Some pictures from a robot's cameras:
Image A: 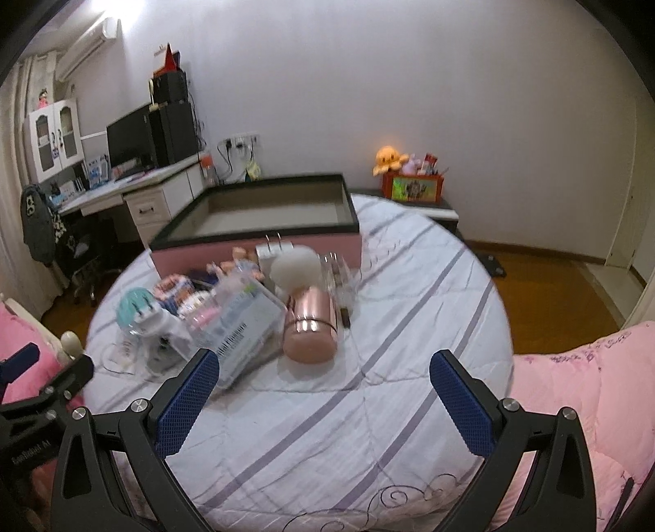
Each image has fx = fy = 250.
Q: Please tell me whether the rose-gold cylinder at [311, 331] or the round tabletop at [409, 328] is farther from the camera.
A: the round tabletop
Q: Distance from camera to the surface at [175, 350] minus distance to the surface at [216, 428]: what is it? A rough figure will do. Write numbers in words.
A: four centimetres
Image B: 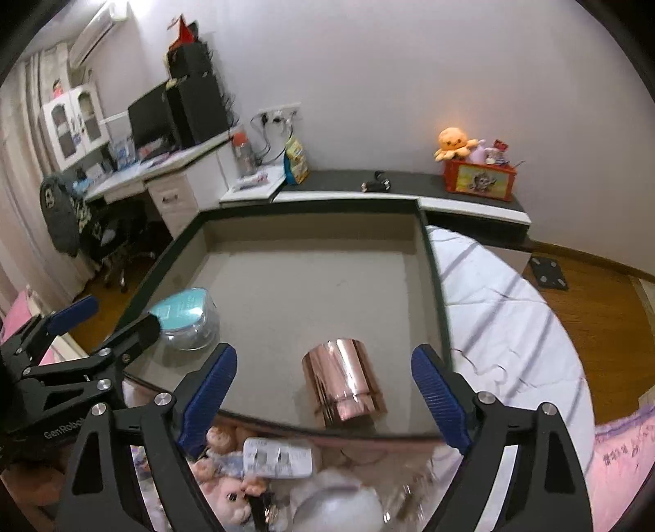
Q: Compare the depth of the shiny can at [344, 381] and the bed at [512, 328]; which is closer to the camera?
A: the shiny can
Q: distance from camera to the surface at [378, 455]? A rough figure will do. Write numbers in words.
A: fourteen centimetres
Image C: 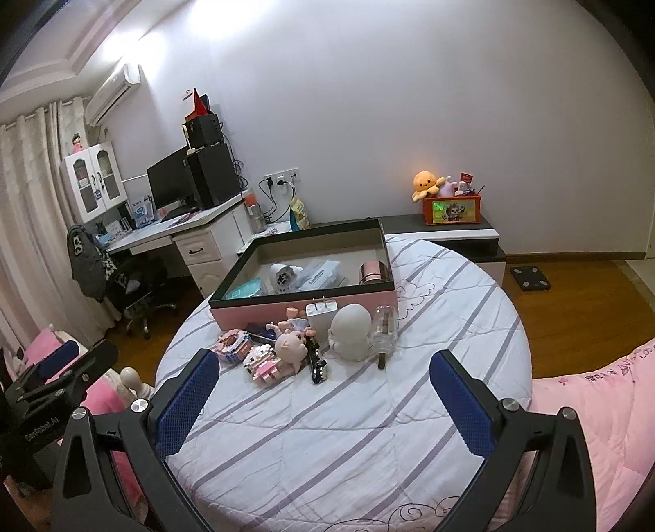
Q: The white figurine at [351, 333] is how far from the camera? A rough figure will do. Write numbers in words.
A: twenty-seven centimetres
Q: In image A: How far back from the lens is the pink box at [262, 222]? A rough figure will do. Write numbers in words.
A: forty-two centimetres
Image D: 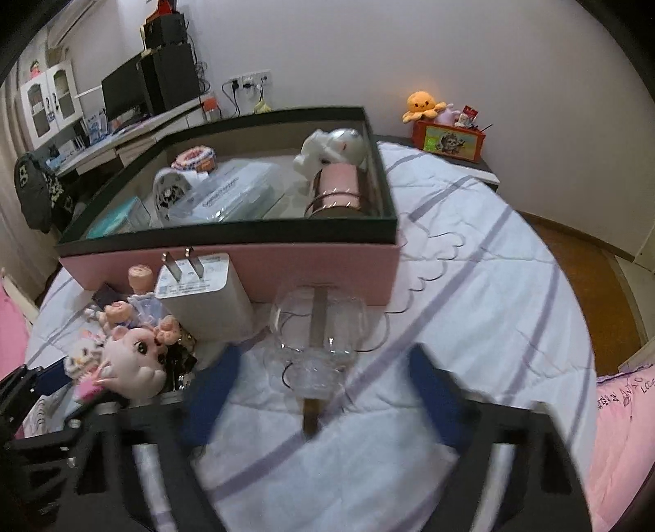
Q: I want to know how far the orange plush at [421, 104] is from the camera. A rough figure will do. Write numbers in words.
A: eighty-five centimetres
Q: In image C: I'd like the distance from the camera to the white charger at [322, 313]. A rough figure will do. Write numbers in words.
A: thirty-one centimetres
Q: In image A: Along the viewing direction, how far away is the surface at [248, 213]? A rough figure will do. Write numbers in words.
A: forty-five centimetres
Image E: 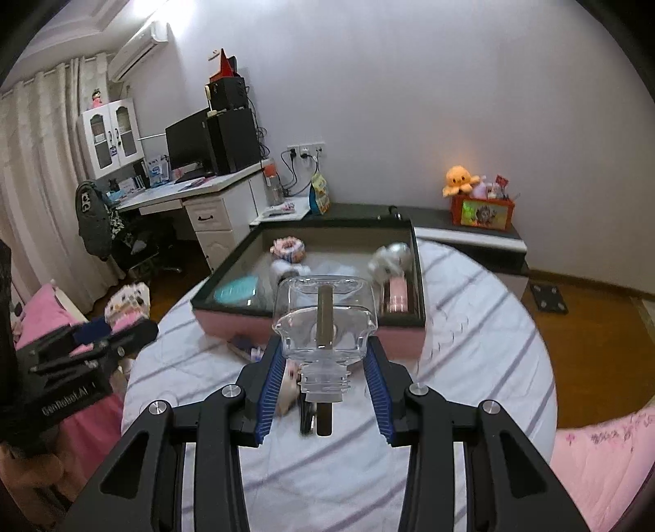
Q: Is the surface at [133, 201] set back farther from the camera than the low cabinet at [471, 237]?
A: yes
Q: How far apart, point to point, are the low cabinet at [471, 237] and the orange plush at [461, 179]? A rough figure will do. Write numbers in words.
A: thirty centimetres
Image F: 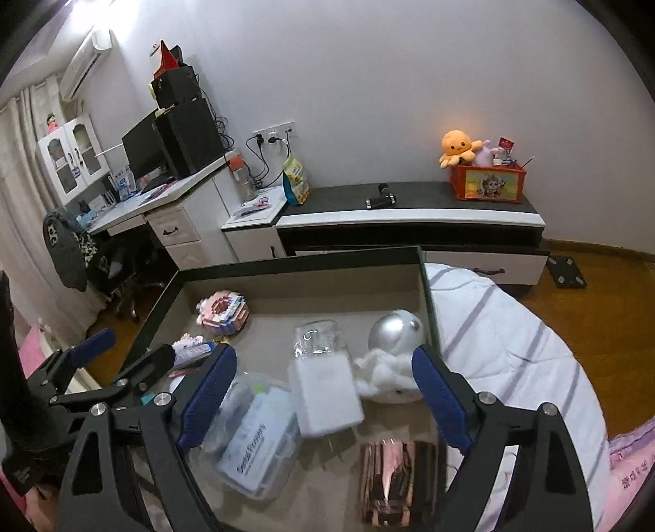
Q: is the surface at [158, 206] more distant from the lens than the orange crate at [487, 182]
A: yes
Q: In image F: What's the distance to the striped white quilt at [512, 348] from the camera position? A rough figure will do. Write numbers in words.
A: seventeen centimetres
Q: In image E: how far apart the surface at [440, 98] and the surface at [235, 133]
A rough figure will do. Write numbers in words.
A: one hundred thirteen centimetres
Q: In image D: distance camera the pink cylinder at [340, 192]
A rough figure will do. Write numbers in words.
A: fourteen centimetres
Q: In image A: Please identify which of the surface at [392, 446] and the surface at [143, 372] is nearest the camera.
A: the surface at [392, 446]
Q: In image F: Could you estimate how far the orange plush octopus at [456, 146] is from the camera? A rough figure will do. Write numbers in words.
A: eighty-one centimetres
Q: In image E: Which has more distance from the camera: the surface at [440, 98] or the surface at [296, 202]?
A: the surface at [296, 202]
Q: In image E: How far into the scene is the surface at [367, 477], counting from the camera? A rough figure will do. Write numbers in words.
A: sixteen centimetres
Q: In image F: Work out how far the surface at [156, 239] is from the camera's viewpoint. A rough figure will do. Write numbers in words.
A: one hundred eighty-nine centimetres
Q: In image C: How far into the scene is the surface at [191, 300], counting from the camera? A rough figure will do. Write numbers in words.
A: one hundred ninety-eight centimetres
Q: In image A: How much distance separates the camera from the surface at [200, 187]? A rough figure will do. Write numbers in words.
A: one hundred thirty-five centimetres
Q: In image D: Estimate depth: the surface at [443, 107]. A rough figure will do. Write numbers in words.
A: eighty-three centimetres
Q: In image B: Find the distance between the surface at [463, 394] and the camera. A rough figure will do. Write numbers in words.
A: seven centimetres
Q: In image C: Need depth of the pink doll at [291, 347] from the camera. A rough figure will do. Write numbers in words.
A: twenty-nine centimetres
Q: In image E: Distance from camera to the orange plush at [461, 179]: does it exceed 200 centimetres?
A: no
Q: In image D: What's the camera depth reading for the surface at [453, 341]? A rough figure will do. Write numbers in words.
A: twelve centimetres
